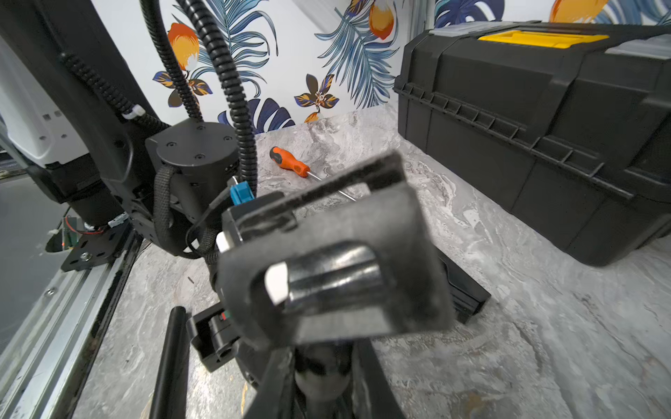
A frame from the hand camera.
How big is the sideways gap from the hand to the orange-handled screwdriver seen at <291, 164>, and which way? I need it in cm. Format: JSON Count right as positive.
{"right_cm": -7.2}

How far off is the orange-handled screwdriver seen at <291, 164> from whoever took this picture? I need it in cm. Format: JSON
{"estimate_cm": 47.1}

